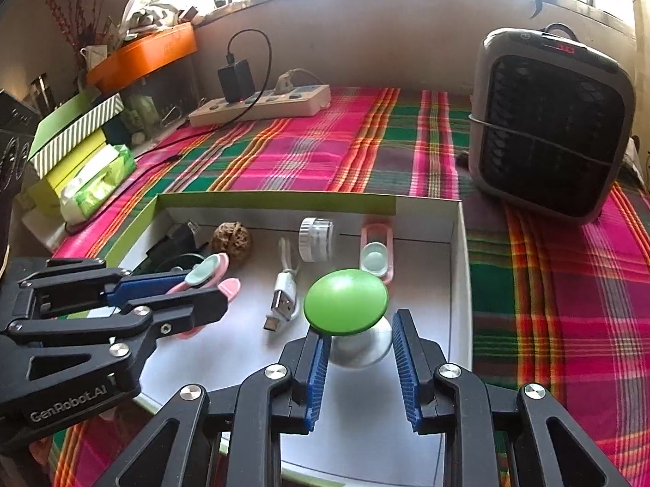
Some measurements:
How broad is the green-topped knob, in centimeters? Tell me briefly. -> Looks like 3.2 cm.
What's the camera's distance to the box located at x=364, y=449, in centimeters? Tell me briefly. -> 10.2 cm, roughly.
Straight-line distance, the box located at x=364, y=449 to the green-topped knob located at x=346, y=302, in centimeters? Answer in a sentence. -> That's roughly 6.9 cm.
